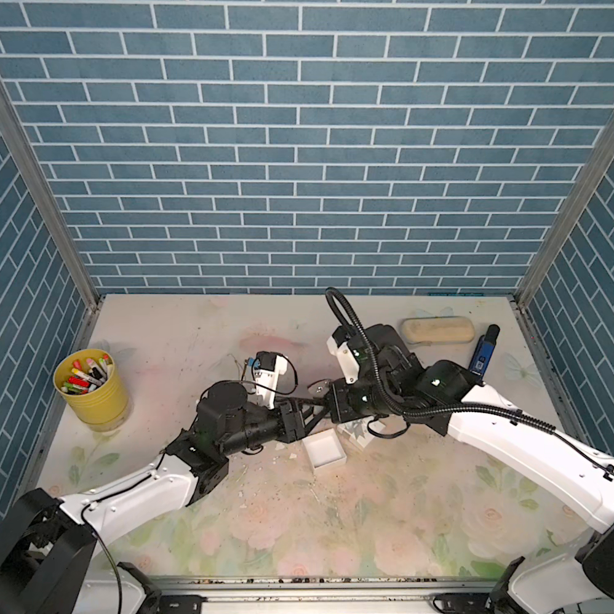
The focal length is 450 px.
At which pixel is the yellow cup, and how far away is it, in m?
(106, 407), 0.895 m
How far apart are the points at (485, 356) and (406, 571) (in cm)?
51.3
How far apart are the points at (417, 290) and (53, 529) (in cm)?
105.6
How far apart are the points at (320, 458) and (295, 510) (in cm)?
11.5
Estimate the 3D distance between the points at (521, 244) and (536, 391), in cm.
37.1
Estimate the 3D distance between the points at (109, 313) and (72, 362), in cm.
31.4
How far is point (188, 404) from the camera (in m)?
1.023
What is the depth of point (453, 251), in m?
1.162
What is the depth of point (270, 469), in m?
0.925
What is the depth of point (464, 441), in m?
0.541
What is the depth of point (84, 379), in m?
0.923
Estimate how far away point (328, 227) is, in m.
1.101
